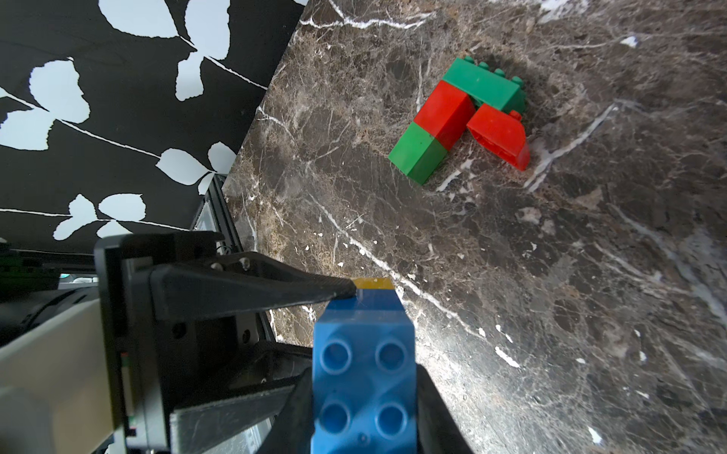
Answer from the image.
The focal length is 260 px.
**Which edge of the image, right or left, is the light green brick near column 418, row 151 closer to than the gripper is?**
right

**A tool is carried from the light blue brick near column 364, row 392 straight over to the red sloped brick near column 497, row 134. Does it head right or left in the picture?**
right

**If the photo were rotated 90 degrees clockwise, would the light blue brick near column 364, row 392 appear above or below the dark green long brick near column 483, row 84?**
above

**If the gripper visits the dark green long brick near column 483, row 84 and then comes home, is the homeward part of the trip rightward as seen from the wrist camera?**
no

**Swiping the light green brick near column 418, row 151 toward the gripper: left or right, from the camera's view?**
left

